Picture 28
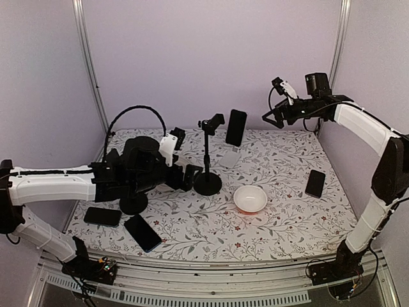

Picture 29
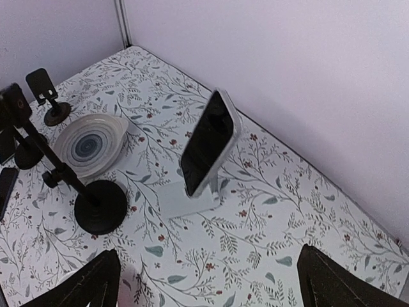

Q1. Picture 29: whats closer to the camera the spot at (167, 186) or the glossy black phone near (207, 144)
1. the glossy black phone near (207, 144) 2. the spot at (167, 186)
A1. 1

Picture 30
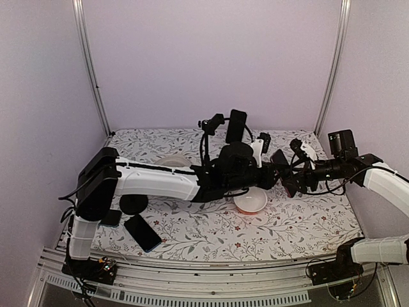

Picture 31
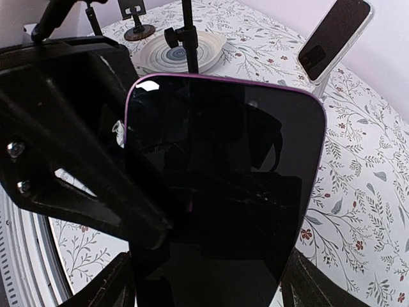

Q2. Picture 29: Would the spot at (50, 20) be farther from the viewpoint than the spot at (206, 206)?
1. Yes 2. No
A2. 1

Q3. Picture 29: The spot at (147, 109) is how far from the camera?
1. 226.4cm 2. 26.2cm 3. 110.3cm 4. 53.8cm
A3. 4

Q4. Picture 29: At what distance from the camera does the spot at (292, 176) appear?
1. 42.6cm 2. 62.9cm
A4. 1

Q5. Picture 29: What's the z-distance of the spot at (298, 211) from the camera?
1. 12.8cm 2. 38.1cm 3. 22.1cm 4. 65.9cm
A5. 2

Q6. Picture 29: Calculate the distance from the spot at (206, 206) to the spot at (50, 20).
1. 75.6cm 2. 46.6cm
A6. 1

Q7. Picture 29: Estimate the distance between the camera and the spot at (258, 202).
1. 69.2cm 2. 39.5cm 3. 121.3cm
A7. 2

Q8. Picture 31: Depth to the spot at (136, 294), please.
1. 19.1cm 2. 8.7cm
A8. 2

